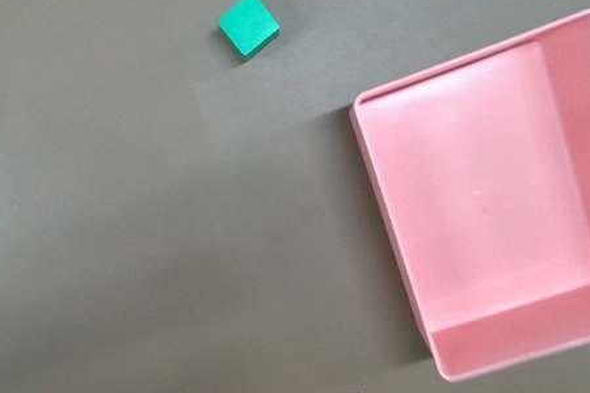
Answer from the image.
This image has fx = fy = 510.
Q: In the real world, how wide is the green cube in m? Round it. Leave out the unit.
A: 0.05
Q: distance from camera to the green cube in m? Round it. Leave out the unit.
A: 0.54
